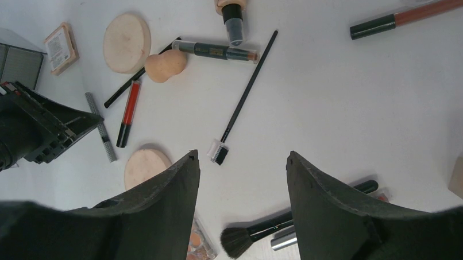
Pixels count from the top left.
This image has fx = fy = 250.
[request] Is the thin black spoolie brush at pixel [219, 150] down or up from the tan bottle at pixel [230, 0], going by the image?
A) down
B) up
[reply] A
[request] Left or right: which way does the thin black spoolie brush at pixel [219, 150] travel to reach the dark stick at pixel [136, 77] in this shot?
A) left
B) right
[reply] A
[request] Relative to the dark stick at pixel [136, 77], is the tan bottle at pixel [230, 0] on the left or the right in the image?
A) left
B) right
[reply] B
